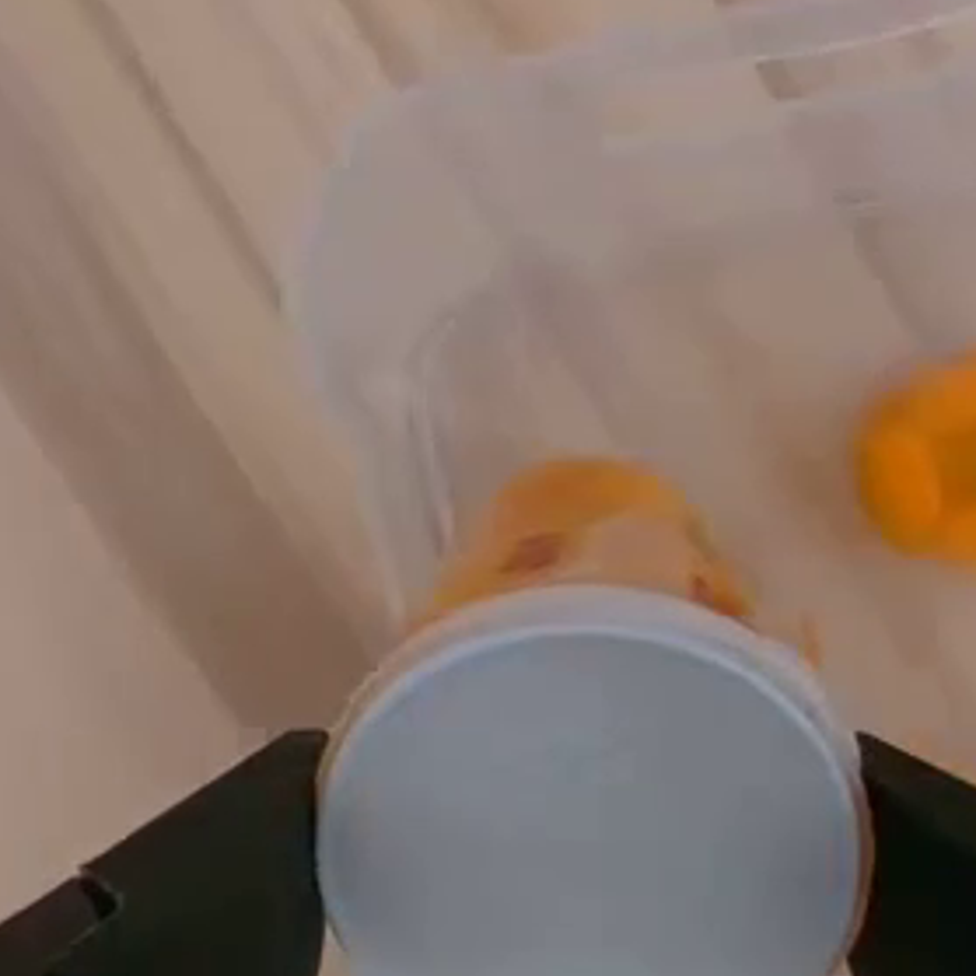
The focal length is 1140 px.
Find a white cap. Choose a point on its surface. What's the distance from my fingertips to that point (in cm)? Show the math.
Where the fingertips would meet: pixel (592, 773), depth ≈ 10.9 cm
White cap: pixel (596, 848), depth ≈ 8.9 cm
Forward = object depth − fingertip depth = 8.9 − 10.9 = -2.0 cm
Right of the fingertips ≈ -0.2 cm
Down from the fingertips ≈ 0.2 cm
Straight-line distance = √(forward² + right² + down²) = √((-2.0)² + (-0.2)² + 0.2²) = 2.0 cm
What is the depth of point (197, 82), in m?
0.20
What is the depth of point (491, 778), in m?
0.09
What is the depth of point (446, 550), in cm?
20.8
